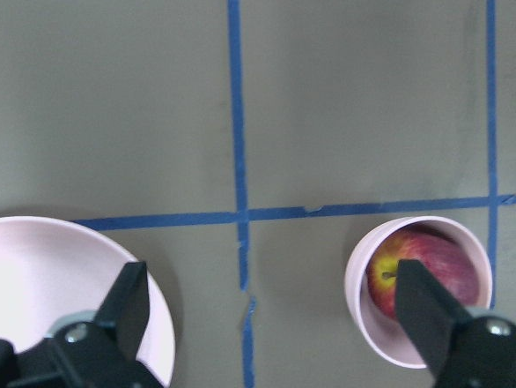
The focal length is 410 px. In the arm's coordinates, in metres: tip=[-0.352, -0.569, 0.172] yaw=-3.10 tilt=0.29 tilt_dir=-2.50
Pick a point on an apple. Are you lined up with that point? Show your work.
Apple: at (440, 255)
Where the gripper would land: (208, 214)
Offset right in the picture ≈ 0.170 m
Offset up in the picture ≈ -0.031 m
Picture right, in the arm's axes = (cos(yaw), sin(yaw)) = (cos(-3.10), sin(-3.10)) = (-0.999, -0.042)
Picture up, in the arm's axes = (-sin(yaw), cos(yaw)) = (0.042, -0.999)
Move = offset right · picture right + offset up · picture up = 0.170 · (-0.999, -0.042) + (-0.031) · (0.042, -0.999) = (-0.171, 0.024) m
Target = tip + move = (-0.352, -0.569) + (-0.171, 0.024) = (-0.523, -0.545) m
Distance to move = √((-0.171)² + 0.024²) = 0.173 m
Lined up (within 0.02 m)? 0.173 ≥ 0.02, so no
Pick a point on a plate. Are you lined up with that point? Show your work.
Plate: at (27, 271)
Where the gripper would land: (208, 214)
Offset right in the picture ≈ -0.134 m
Offset up in the picture ≈ -0.035 m
Picture right, in the arm's axes = (cos(yaw), sin(yaw)) = (cos(-3.10), sin(-3.10)) = (-0.999, -0.042)
Picture up, in the arm's axes = (-sin(yaw), cos(yaw)) = (0.042, -0.999)
Move = offset right · picture right + offset up · picture up = -0.134 · (-0.999, -0.042) + (-0.035) · (0.042, -0.999) = (0.132, 0.041) m
Target = tip + move = (-0.352, -0.569) + (0.132, 0.041) = (-0.220, -0.528) m
Distance to move = √(0.132² + 0.041²) = 0.138 m
Lined up (within 0.02 m)? 0.138 ≥ 0.02, so no
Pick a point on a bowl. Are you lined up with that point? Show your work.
Bowl: at (384, 334)
Where the gripper would land: (208, 214)
Offset right in the picture ≈ 0.137 m
Offset up in the picture ≈ -0.099 m
Picture right, in the arm's axes = (cos(yaw), sin(yaw)) = (cos(-3.10), sin(-3.10)) = (-0.999, -0.042)
Picture up, in the arm's axes = (-sin(yaw), cos(yaw)) = (0.042, -0.999)
Move = offset right · picture right + offset up · picture up = 0.137 · (-0.999, -0.042) + (-0.099) · (0.042, -0.999) = (-0.141, 0.093) m
Target = tip + move = (-0.352, -0.569) + (-0.141, 0.093) = (-0.493, -0.476) m
Distance to move = √((-0.141)² + 0.093²) = 0.169 m
Lined up (within 0.02 m)? 0.169 ≥ 0.02, so no
